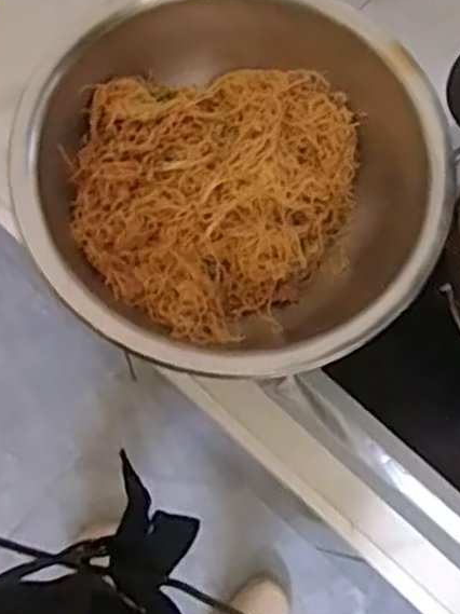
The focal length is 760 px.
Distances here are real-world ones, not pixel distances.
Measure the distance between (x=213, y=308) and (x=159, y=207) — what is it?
0.103 metres

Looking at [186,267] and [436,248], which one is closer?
[436,248]

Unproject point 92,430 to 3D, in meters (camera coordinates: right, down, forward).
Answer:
(-0.268, 0.233, 1.515)

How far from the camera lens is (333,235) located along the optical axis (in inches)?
29.21

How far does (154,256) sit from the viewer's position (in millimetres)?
686

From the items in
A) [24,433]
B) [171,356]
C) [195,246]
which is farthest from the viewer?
[24,433]

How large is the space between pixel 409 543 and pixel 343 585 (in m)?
0.811

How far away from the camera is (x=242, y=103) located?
72.4 cm

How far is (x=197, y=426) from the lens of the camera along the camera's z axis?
1.507 m

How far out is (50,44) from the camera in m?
0.801

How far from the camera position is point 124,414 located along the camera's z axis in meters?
1.521

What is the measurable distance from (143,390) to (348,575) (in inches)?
19.39

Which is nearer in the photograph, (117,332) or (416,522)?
(117,332)

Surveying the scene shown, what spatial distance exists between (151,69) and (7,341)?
90.2cm

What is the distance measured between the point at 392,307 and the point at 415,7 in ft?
1.370

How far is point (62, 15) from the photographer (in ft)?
2.677

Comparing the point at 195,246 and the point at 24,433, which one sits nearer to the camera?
the point at 195,246

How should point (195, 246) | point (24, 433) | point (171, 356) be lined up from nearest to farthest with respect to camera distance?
1. point (171, 356)
2. point (195, 246)
3. point (24, 433)

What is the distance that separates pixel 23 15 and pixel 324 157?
385 mm

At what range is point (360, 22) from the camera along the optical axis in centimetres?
67.5

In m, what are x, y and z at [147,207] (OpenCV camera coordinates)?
(-0.076, -0.092, 0.691)

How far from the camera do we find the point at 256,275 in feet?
2.302

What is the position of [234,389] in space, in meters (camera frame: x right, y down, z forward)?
(0.004, 0.072, 0.710)
